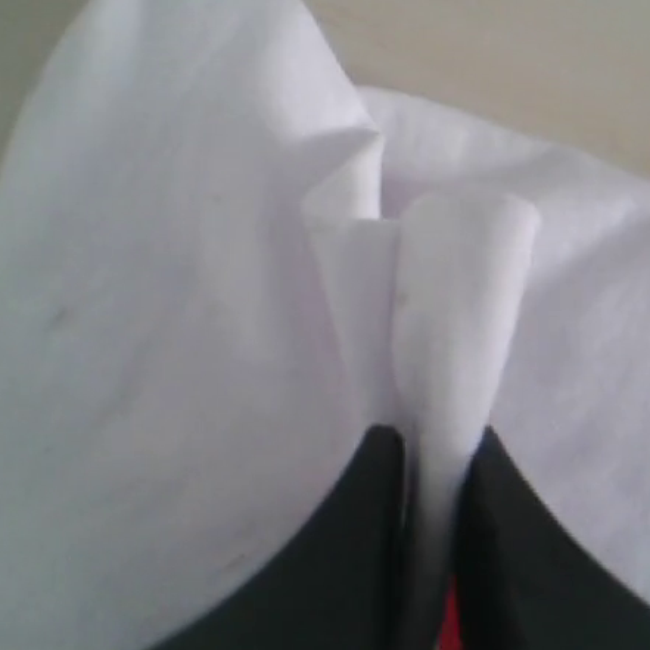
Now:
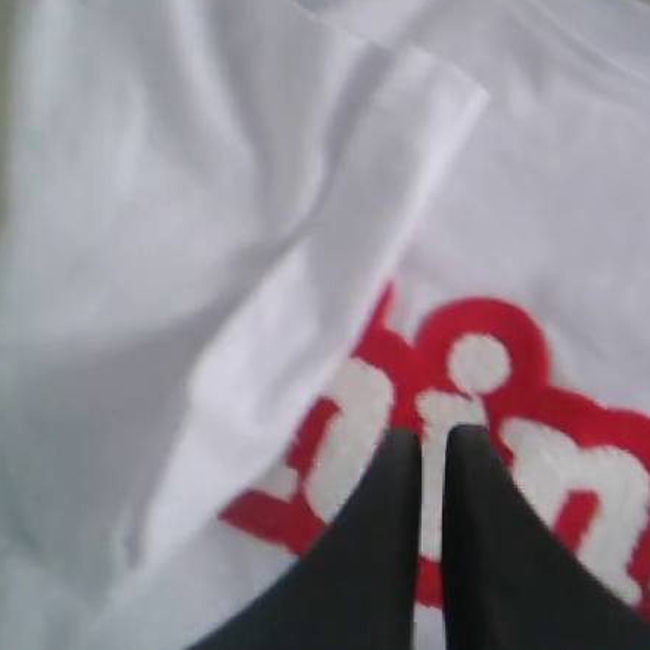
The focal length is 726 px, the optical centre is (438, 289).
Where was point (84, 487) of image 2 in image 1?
out of view
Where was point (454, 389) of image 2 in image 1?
out of view
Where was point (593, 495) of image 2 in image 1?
out of view
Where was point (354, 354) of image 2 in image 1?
out of view
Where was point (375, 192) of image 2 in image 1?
hidden
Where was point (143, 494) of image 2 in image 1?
out of view
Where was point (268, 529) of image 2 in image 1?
out of view
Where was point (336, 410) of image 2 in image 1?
out of view
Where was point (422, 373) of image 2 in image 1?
out of view
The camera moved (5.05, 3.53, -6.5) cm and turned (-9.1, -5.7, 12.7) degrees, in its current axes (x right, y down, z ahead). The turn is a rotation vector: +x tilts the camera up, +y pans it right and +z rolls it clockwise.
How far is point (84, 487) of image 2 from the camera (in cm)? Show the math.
Same point in image 1: out of view, so can't triangulate
Estimated depth ~ 20.5 cm
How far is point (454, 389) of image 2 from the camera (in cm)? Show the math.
Same point in image 1: out of view, so can't triangulate
Estimated depth ~ 20.2 cm
